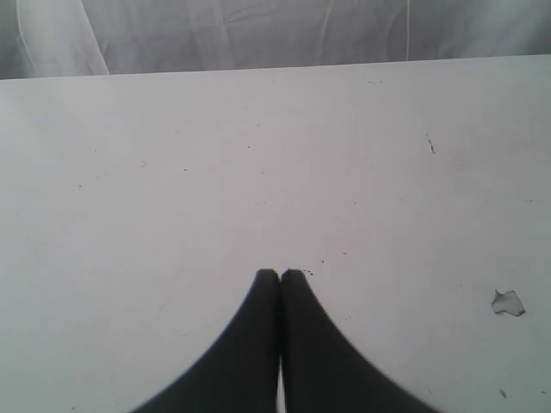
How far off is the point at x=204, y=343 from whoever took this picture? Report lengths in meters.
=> 0.289 m
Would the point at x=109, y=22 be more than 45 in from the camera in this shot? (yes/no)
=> No
